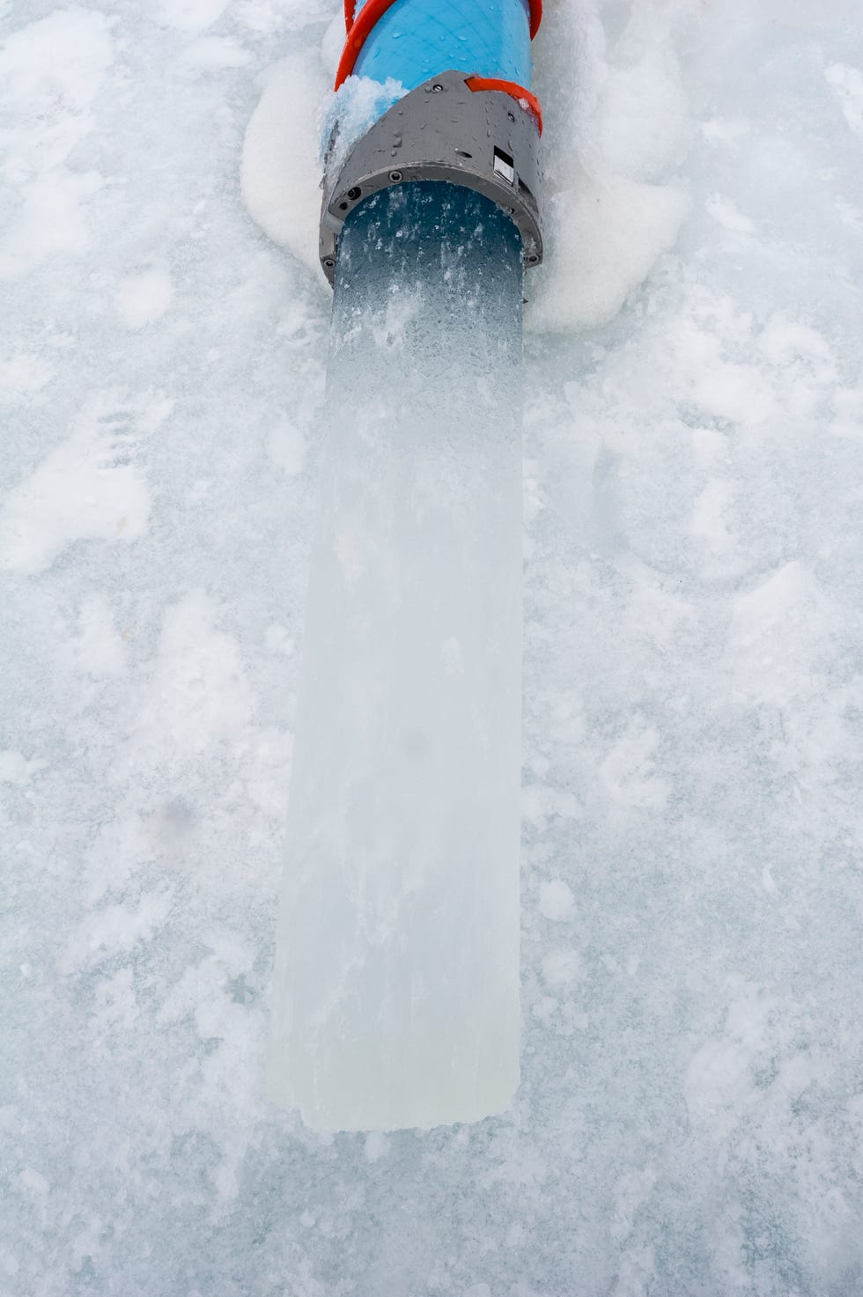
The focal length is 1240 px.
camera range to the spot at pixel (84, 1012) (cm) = 57.2
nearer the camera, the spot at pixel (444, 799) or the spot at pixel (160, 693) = spot at pixel (444, 799)
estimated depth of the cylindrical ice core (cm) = 51.7
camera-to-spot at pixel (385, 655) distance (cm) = 52.1
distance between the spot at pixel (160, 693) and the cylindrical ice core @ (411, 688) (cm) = 16.4
